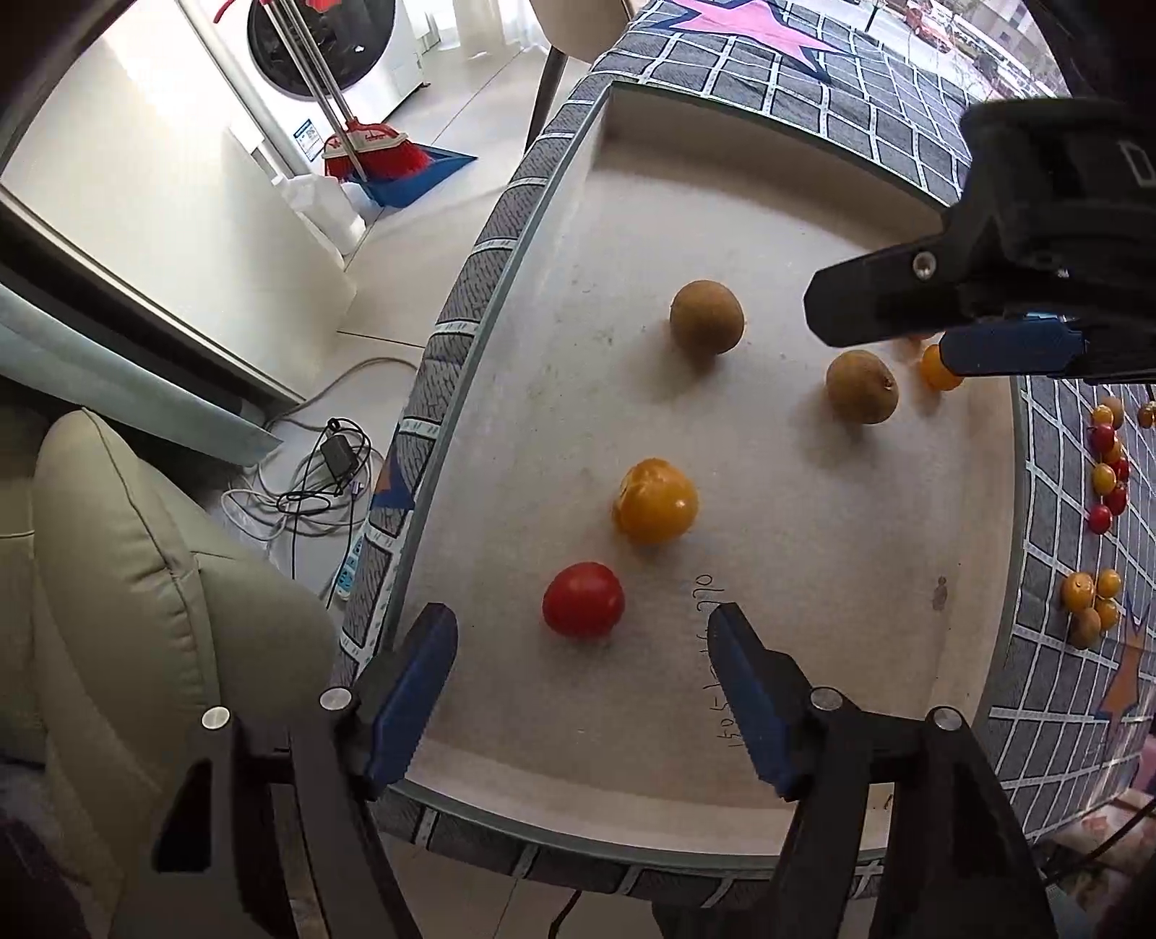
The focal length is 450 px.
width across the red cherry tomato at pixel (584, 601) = 0.9 inches
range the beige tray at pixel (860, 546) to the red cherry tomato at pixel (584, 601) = 4.1 inches
